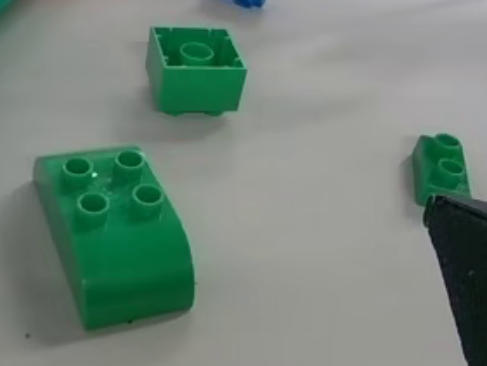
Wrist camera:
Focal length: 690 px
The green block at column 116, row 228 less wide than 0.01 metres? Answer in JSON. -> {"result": false}
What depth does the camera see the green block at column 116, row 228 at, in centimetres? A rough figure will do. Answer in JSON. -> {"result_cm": 17}
